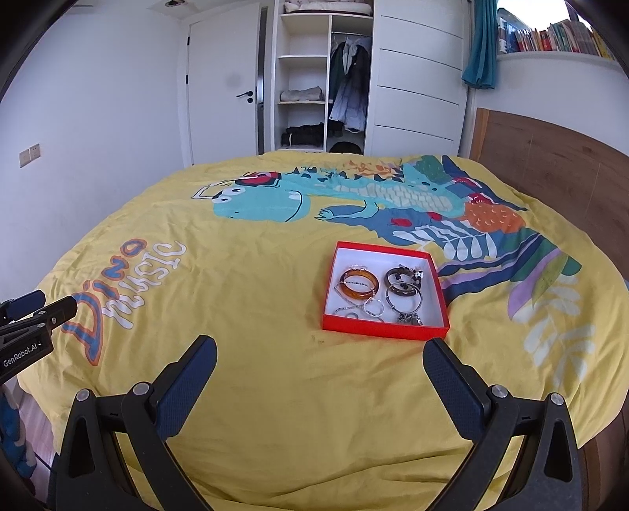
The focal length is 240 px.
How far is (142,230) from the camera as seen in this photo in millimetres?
602

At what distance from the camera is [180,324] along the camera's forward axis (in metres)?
0.357

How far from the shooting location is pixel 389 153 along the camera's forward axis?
1558mm

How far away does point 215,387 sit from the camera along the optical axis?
0.280m

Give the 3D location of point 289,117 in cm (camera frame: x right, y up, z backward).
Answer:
(-26.3, 129.5, -178.1)

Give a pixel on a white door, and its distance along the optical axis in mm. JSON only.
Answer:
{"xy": [224, 94], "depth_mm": 1671}

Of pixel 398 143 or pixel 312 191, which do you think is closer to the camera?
pixel 312 191

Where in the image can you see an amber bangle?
(359, 284)

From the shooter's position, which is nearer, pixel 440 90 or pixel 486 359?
pixel 486 359

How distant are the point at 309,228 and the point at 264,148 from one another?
71.79 inches

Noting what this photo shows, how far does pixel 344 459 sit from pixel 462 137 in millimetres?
2025

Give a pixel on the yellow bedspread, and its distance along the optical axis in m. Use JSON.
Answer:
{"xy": [256, 315], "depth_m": 0.396}

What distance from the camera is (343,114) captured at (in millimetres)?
1450

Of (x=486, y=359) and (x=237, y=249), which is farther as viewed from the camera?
(x=237, y=249)

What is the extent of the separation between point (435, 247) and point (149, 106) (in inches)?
95.07

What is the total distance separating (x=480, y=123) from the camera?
1086mm

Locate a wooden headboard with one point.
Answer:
[550,177]

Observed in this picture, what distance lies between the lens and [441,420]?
0.797 feet

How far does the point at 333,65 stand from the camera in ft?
4.206

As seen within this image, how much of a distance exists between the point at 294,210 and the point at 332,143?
4.673ft

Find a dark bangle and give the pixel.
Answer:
[404, 292]

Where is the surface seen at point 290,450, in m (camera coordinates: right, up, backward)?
(-0.035, -0.214, -0.225)

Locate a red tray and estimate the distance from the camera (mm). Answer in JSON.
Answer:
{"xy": [429, 267], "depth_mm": 470}
